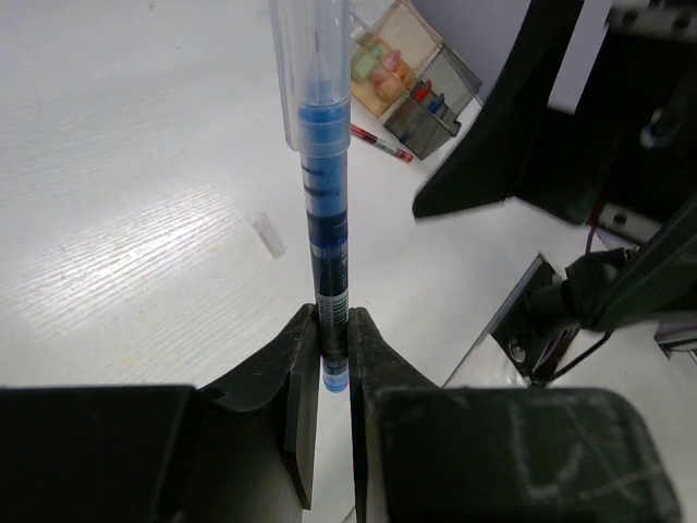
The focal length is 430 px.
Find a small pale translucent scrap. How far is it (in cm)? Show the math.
Location: (263, 226)
Opposite edges: (257, 217), (281, 254)
Size in the image = √((281 − 257)² + (254 − 217)²) = 44 px
Actual size ≈ 4.3 cm
Distance = focal length × actual size / size in the image = 430 × 4.3 / 44 = 42.0 cm
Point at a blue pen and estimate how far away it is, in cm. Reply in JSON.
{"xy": [310, 27], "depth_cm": 6.6}
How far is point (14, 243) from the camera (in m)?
0.298
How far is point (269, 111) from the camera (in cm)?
46.7
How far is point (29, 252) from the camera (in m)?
0.301
